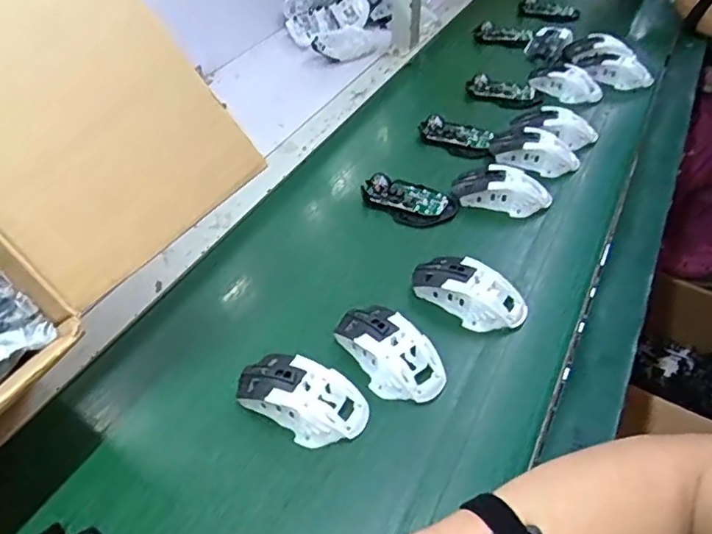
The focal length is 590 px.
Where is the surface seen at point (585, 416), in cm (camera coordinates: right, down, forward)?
(19.1, 12.5, 49.2)

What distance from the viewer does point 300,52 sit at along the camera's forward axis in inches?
40.73

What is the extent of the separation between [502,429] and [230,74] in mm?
759

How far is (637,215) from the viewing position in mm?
696

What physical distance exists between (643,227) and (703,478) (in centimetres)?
38.3

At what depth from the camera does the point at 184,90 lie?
1.391ft

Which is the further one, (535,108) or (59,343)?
(535,108)

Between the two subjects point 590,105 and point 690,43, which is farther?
point 690,43

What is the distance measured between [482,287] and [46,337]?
0.372 m

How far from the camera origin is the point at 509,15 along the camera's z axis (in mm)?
1120

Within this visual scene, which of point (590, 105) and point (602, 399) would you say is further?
point (590, 105)

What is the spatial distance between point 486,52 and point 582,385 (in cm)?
69.2

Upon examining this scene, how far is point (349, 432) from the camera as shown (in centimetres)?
48.2

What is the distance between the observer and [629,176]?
2.459ft

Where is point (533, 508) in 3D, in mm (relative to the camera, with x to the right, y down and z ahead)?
(114, 155, 379)

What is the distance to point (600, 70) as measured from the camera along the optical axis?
89.3cm

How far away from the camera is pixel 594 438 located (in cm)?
47.8

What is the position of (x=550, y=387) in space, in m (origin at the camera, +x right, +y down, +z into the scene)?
(0.172, 0.107, 0.523)

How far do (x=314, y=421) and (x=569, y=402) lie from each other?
21.9cm

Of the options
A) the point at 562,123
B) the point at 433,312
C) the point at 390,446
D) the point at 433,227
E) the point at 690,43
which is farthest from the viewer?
the point at 690,43

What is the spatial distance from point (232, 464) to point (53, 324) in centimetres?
17.3

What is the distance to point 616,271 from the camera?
62.8 centimetres

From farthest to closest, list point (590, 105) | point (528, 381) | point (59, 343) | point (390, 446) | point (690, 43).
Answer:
point (690, 43), point (590, 105), point (528, 381), point (390, 446), point (59, 343)
